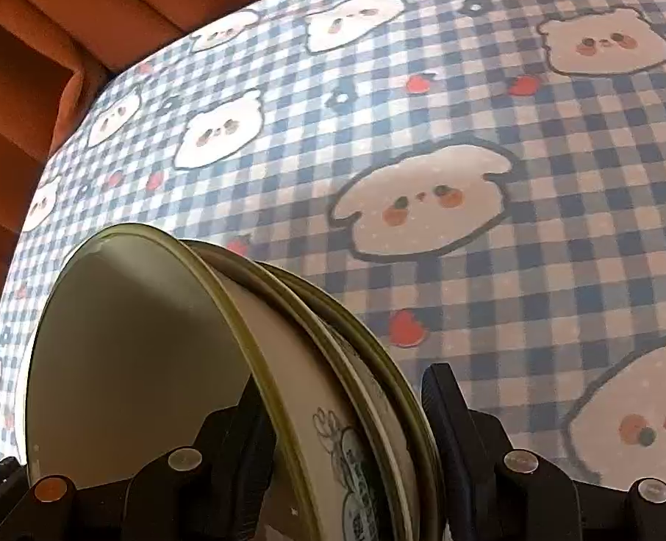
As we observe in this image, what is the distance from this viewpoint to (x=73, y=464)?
0.406ft

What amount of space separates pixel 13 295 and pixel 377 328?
0.494 m

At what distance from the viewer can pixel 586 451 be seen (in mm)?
182

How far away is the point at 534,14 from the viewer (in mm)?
294

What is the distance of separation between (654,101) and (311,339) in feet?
0.924

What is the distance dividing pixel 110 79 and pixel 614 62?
2.134ft

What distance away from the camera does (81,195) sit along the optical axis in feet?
1.575

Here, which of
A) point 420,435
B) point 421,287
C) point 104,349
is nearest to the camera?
point 420,435

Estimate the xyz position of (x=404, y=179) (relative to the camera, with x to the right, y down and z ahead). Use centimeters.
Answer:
(4.6, -5.9, 28.6)

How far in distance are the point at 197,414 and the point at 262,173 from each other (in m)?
0.246

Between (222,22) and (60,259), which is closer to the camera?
(60,259)

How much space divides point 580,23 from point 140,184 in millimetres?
424

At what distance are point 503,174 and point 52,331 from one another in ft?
0.810

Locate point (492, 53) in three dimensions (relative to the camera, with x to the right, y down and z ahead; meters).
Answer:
(0.119, -0.163, 0.296)

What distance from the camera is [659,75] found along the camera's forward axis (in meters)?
0.229

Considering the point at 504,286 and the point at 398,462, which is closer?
the point at 398,462

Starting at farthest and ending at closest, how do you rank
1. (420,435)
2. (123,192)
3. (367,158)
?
(123,192), (367,158), (420,435)

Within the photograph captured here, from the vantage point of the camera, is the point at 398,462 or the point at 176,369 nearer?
the point at 398,462

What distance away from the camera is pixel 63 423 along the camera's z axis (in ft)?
0.410

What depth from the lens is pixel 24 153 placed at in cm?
63.2

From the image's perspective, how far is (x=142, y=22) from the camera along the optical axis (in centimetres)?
48.7

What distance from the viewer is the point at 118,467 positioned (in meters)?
0.129

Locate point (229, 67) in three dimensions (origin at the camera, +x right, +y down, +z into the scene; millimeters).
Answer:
(-111, -215, 438)
